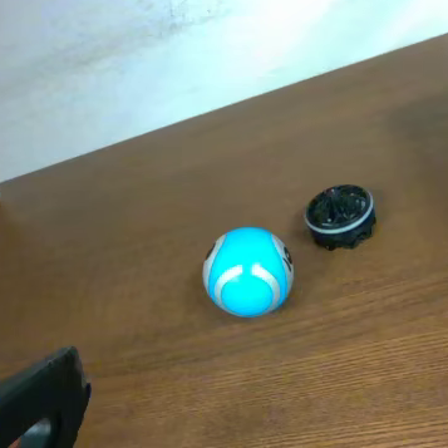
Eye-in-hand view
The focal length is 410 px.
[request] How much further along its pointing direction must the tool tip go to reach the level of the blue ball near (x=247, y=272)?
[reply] 14.0 centimetres
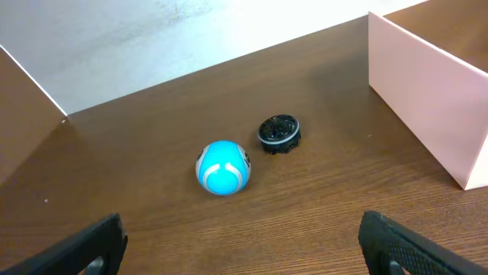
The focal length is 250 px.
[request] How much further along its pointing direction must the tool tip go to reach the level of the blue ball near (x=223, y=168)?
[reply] 14.0 centimetres
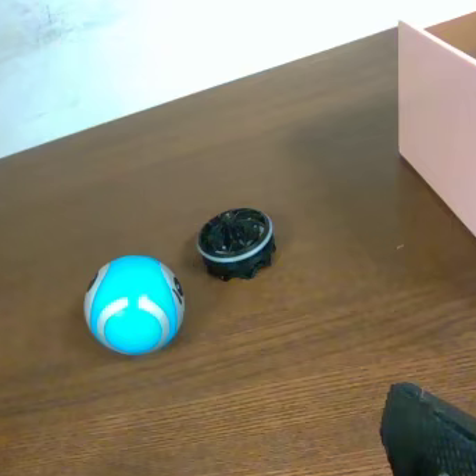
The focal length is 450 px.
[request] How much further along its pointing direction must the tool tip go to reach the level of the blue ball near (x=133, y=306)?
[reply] 14.0 centimetres
